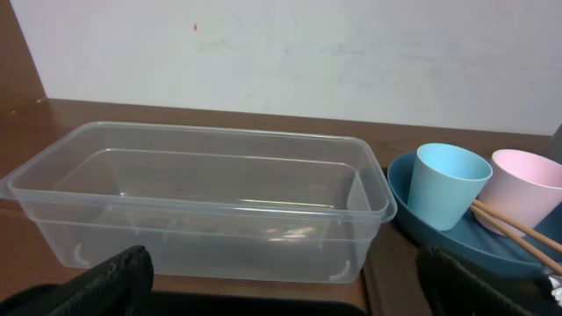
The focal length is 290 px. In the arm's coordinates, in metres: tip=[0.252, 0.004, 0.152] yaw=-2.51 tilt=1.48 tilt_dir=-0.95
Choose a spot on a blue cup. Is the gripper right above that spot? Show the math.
Blue cup: at (448, 179)
Spot straight below the gripper: below the picture
Gap right in the picture ≈ 0.173 m
Gap up in the picture ≈ 0.168 m
Picture right, in the arm's axes = (cos(yaw), sin(yaw)) = (cos(-2.51), sin(-2.51)) = (-0.807, -0.590)
Picture up, in the arm's axes = (-sin(yaw), cos(yaw)) = (0.590, -0.807)
Move = gap right * picture right + gap up * picture up = 0.173 * (-0.807, -0.590) + 0.168 * (0.590, -0.807) = (-0.040, -0.238) m
Target = tip + move = (0.252, 0.004) + (-0.040, -0.238) = (0.212, -0.234) m
Distance to move = sqrt((-0.040)^2 + (-0.238)^2) = 0.241 m
Lined up (within 0.02 m)? 0.241 >= 0.02, so no
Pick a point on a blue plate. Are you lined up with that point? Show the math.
Blue plate: at (518, 266)
Spot straight below the gripper: below the picture
Gap right in the picture ≈ 0.217 m
Gap up in the picture ≈ 0.099 m
Picture right, in the arm's axes = (cos(yaw), sin(yaw)) = (cos(-2.51), sin(-2.51)) = (-0.807, -0.590)
Picture up, in the arm's axes = (-sin(yaw), cos(yaw)) = (0.590, -0.807)
Move = gap right * picture right + gap up * picture up = 0.217 * (-0.807, -0.590) + 0.099 * (0.590, -0.807) = (-0.117, -0.208) m
Target = tip + move = (0.252, 0.004) + (-0.117, -0.208) = (0.135, -0.204) m
Distance to move = sqrt((-0.117)^2 + (-0.208)^2) = 0.239 m
Lined up (within 0.02 m)? 0.239 >= 0.02, so no
